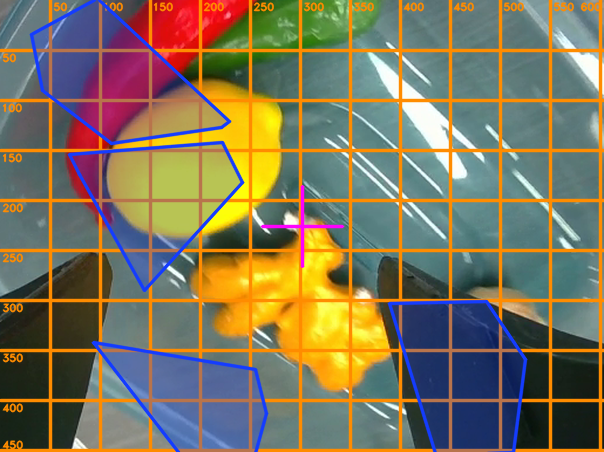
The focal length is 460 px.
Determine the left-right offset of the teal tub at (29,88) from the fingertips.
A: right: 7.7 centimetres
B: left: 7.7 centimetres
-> B
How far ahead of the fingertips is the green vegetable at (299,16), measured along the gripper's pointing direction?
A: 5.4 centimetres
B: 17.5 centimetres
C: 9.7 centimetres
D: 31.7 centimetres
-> C
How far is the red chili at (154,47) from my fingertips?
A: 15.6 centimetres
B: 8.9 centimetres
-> B
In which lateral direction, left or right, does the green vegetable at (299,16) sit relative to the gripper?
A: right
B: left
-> A
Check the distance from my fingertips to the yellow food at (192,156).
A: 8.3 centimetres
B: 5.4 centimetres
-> B
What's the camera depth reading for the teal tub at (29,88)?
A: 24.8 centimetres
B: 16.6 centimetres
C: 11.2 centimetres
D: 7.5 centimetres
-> B
